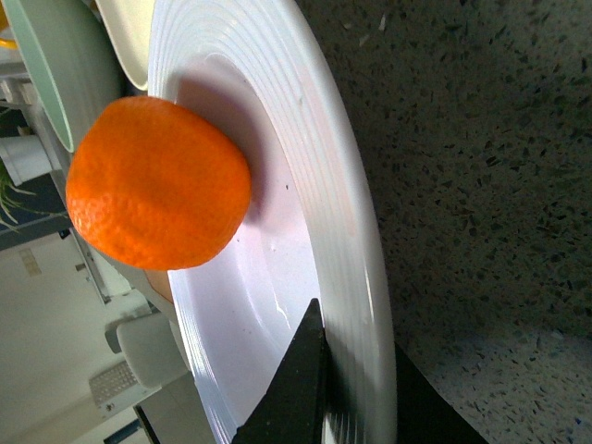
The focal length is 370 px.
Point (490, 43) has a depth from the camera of 8.1 centimetres.
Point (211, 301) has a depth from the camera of 21.1 centimetres.
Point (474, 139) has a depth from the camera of 9.1 centimetres.
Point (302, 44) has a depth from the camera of 6.1 centimetres.
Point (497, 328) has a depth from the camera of 10.7 centimetres.
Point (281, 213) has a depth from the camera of 15.1 centimetres.
